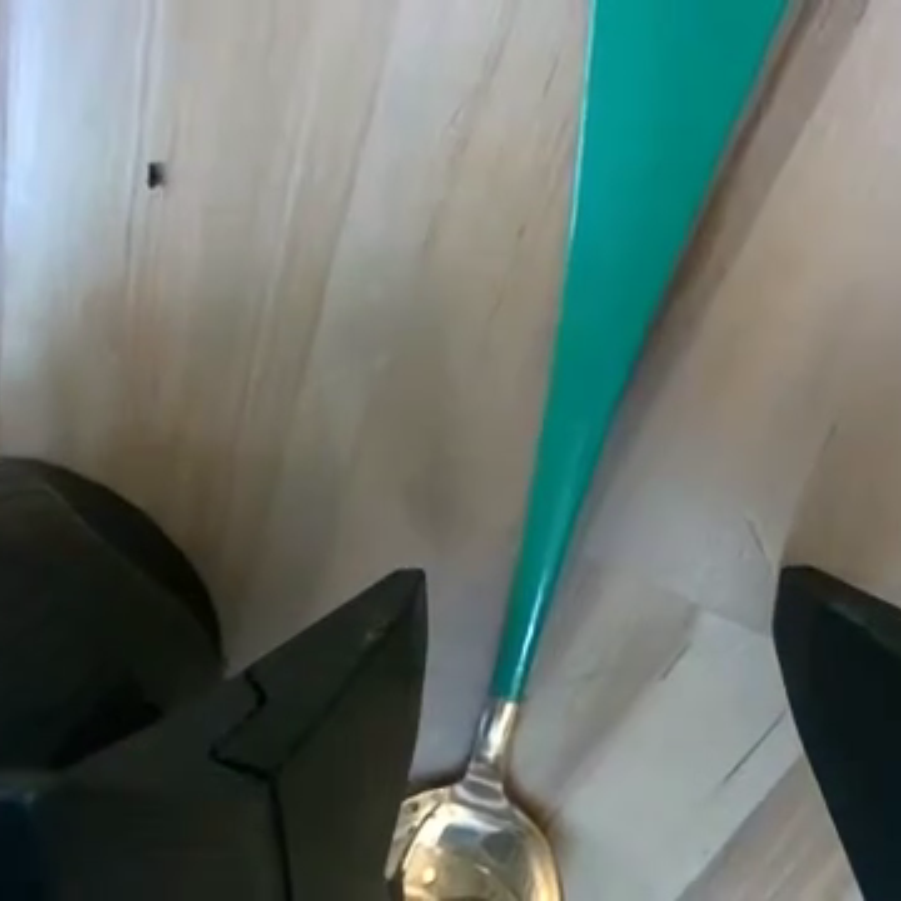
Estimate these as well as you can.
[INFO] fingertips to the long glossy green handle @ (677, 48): 6.7 centimetres
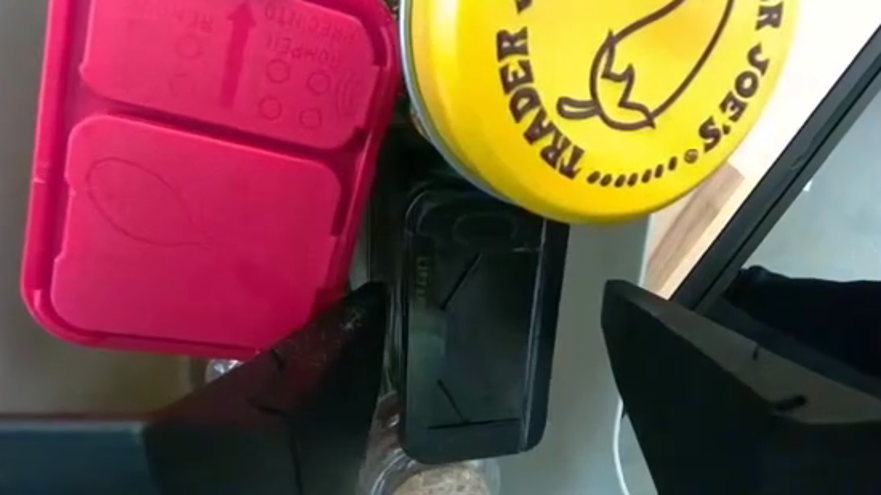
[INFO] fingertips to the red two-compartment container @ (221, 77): 6.7 centimetres
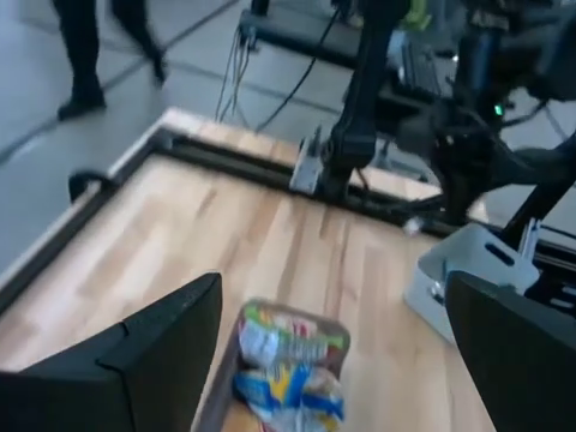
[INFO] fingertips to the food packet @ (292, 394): 31.5 centimetres
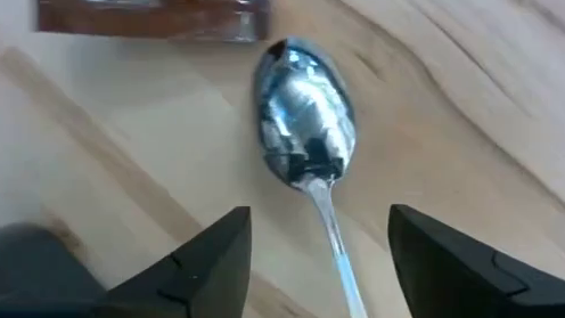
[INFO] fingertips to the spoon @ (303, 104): 4.3 centimetres
